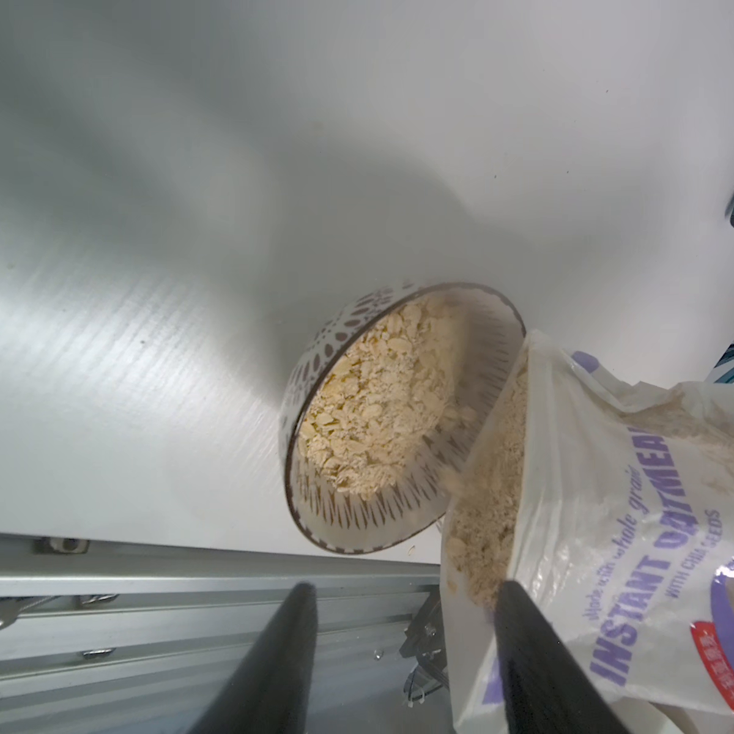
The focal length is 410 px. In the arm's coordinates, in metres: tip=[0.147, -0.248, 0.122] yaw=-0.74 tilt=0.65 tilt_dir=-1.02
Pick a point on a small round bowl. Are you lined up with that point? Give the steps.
Small round bowl: pixel (346, 523)
Going straight down, the gripper lands at: (244, 363)
Error right in the image: about 0.014 m
Error up in the image: about -0.058 m
Image right, in the arm's axes = (cos(yaw), sin(yaw)) = (cos(-0.74), sin(-0.74)) = (0.738, -0.674)
Image up, in the arm's axes = (-sin(yaw), cos(yaw)) = (0.674, 0.738)
Move = error right * image right + error up * image up = 0.014 * (0.738, -0.674) + (-0.058) * (0.674, 0.738) = (-0.029, -0.052) m
Goal = tip + move = (0.147, -0.248) + (-0.029, -0.052) = (0.118, -0.300) m
Distance to move = sqrt((-0.029)^2 + (-0.052)^2) = 0.060 m
Lined up (within 0.02 m)? 0.060 >= 0.02, so no
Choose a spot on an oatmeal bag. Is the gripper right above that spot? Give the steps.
Oatmeal bag: pixel (721, 531)
Going straight down, the gripper lands at: (244, 363)
Error right in the image: about 0.091 m
Error up in the image: about -0.015 m
Image right, in the arm's axes = (cos(yaw), sin(yaw)) = (cos(-0.74), sin(-0.74)) = (0.738, -0.674)
Image up, in the arm's axes = (-sin(yaw), cos(yaw)) = (0.674, 0.738)
Move = error right * image right + error up * image up = 0.091 * (0.738, -0.674) + (-0.015) * (0.674, 0.738) = (0.057, -0.072) m
Goal = tip + move = (0.147, -0.248) + (0.057, -0.072) = (0.204, -0.320) m
Distance to move = sqrt(0.057^2 + (-0.072)^2) = 0.092 m
Lined up (within 0.02 m)? 0.092 >= 0.02, so no
